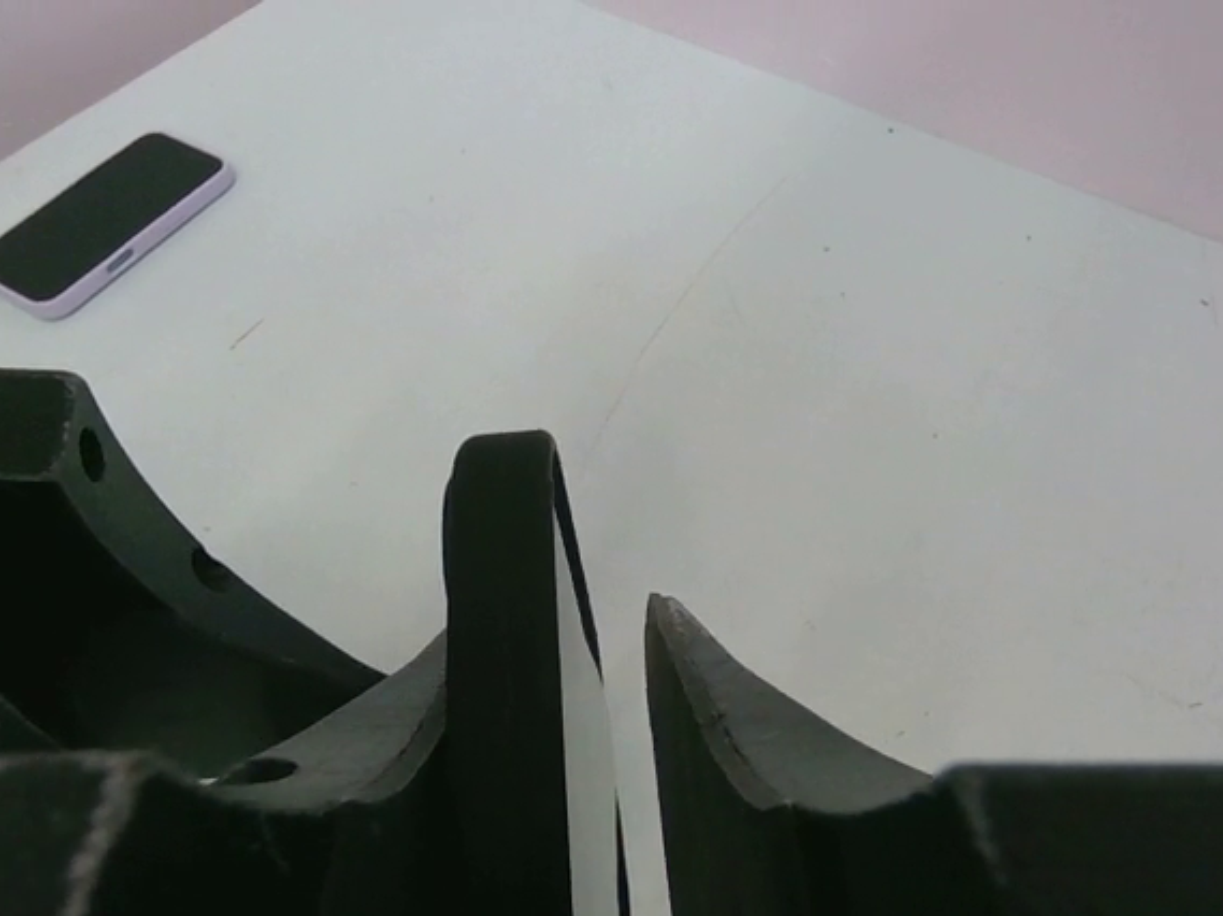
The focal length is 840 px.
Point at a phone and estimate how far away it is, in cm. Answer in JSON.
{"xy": [106, 220], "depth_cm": 49.9}
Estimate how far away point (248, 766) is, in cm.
7.9
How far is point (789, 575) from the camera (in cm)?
39.3
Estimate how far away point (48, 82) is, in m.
0.593
